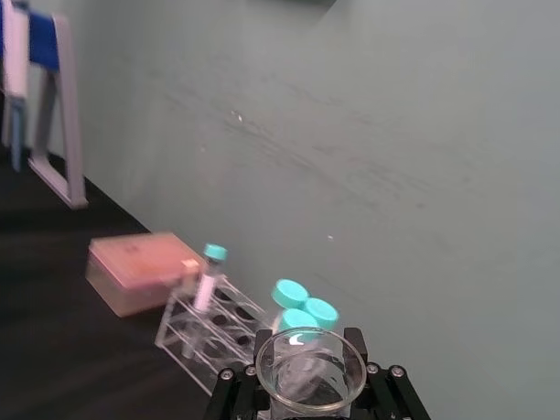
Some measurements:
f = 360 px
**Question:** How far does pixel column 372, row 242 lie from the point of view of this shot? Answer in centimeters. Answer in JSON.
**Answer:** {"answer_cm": 68}

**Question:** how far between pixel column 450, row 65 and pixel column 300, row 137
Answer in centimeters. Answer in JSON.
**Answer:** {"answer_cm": 30}

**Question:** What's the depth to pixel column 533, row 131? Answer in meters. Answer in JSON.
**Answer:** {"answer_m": 0.53}

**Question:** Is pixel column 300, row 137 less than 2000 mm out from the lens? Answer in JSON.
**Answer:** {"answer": true}

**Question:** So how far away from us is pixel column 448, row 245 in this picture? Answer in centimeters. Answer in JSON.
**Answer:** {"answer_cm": 61}

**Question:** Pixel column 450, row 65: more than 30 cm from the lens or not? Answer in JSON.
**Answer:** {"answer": true}

